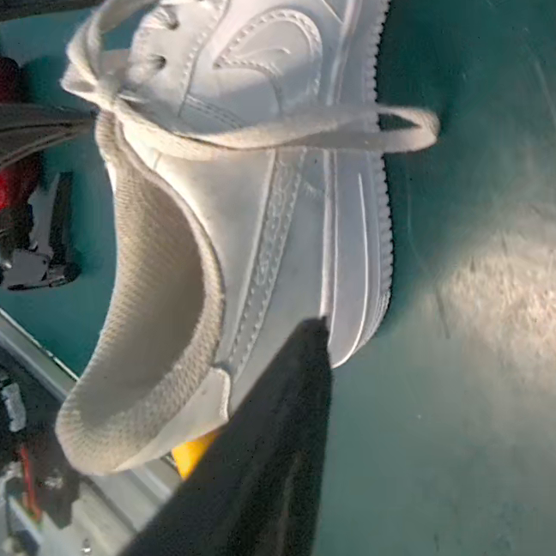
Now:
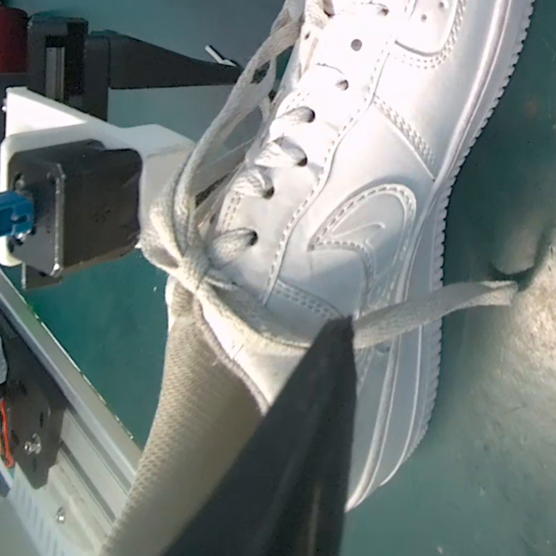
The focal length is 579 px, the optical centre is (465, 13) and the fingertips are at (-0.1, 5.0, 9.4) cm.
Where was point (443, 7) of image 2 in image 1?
out of view
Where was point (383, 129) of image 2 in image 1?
out of view
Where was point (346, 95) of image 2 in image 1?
out of view
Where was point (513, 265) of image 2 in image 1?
[435, 106]
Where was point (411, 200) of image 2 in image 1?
[313, 31]
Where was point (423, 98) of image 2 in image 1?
out of view
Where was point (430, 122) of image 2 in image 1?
out of view
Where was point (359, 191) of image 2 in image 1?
[257, 17]
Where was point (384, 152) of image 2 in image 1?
out of view
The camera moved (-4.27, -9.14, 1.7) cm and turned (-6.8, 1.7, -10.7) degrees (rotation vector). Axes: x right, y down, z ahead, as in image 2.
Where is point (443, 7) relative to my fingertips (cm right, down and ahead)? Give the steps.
Match in image 1: out of view, so can't triangulate
Depth ≈ 19.0 cm
Right of the camera = (x − centre x) × depth / focal length = (443 − 465) × 19.0 / 579 = -0.7 cm
Down from the camera = (y − centre y) × depth / focal length = (7 − 13) × 19.0 / 579 = -0.2 cm
Offset = (right, down, depth) − fingertips = (-0.7, -0.2, 19.0) − (-0.1, 5.0, 9.4) = (-0.6, -5.2, 9.6) cm
Between the fingers? no
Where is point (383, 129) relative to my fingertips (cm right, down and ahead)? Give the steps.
Match in image 1: out of view, so can't triangulate
Depth ≈ 18.9 cm
Right of the camera ≈ -2.7 cm
Down from the camera ≈ 3.5 cm
Offset = (right, down, depth) − fingertips = (-2.7, 3.5, 18.9) − (-0.1, 5.0, 9.4) = (-2.6, -1.5, 9.5) cm
Between the fingers? no
